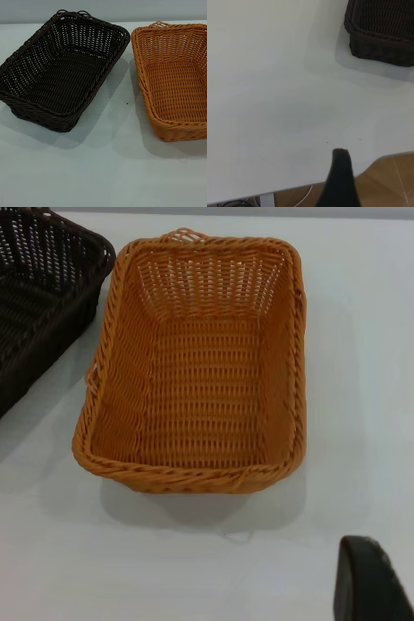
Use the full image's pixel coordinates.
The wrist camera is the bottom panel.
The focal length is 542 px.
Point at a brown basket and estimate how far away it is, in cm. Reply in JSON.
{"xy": [199, 368], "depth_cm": 59.0}
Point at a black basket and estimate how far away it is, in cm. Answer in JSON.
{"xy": [4, 323], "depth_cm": 64.2}
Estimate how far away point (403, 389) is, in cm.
56.6
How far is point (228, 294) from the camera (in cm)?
61.4
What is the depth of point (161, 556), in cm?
48.6
